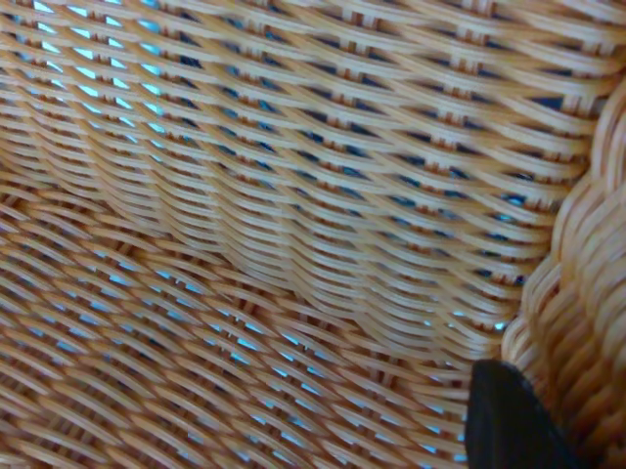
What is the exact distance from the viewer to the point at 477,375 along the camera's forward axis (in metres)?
0.120

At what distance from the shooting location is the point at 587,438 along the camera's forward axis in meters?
0.118

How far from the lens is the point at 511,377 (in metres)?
0.112
